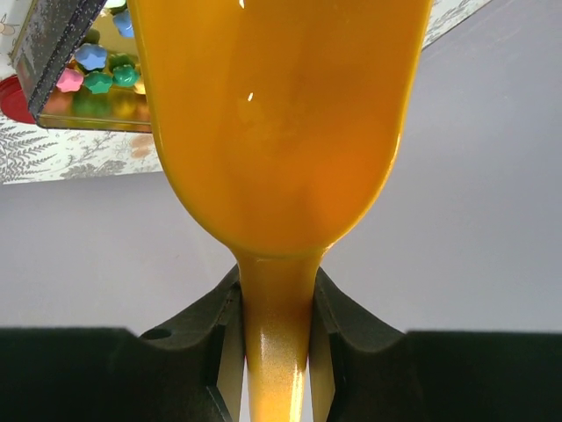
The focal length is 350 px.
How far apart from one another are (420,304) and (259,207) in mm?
689

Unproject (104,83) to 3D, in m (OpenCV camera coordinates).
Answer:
(-0.157, -0.117, 0.304)

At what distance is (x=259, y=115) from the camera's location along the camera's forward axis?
8.1 centimetres

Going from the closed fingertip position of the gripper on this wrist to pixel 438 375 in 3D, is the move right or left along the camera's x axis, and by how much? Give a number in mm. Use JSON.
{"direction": "right", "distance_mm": 16}

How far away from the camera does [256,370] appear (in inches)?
4.41

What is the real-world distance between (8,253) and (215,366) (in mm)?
542

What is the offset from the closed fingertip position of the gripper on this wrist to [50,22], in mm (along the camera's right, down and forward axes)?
(-147, -143, 71)

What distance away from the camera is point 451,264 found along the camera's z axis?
0.641 m

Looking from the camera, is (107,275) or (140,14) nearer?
(140,14)

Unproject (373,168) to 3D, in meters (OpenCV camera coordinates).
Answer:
(0.023, -0.012, 0.087)

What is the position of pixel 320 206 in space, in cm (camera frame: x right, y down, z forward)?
(1.0, -0.2, 9.0)

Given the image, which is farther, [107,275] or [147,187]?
[147,187]

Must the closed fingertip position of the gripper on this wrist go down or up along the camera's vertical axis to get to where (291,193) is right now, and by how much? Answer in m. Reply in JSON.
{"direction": "up", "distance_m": 0.025}

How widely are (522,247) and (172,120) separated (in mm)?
649

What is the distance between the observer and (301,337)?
0.107 m

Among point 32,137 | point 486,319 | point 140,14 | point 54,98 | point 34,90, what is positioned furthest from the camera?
point 486,319

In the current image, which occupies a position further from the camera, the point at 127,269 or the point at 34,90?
the point at 127,269

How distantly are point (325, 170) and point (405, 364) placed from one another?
5.5cm

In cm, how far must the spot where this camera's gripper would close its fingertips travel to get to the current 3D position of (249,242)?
5.9

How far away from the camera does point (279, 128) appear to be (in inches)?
3.23

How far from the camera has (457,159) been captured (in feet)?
1.997

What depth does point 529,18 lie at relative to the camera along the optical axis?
0.508m

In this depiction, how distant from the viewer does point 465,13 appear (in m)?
0.506

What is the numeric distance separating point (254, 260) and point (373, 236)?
0.669m

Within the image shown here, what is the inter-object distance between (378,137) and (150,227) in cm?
60.0

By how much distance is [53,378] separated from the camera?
3.0cm

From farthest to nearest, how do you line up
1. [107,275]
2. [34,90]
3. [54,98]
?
1. [107,275]
2. [54,98]
3. [34,90]
